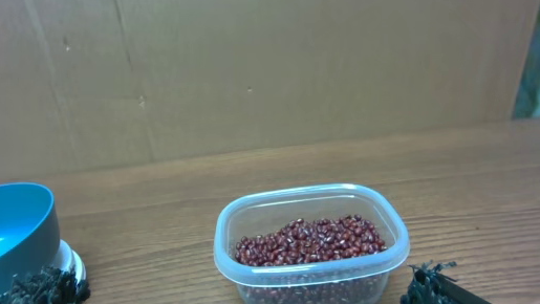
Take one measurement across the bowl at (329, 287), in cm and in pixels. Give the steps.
True span ≈ 15.0 cm
Edges: (216, 264), (408, 240)
Apparent span = √((408 - 216)² + (264 - 240)²) = 193 px
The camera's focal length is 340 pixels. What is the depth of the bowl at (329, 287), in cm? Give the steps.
Distance = focal length · true span / apparent span = 340 · 15.0 / 193 = 26.4 cm
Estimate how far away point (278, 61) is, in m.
0.58
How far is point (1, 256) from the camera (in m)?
0.26
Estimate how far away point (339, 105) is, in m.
0.61
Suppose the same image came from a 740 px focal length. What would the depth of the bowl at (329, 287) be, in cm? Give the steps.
Distance = focal length · true span / apparent span = 740 · 15.0 / 193 = 57.5 cm
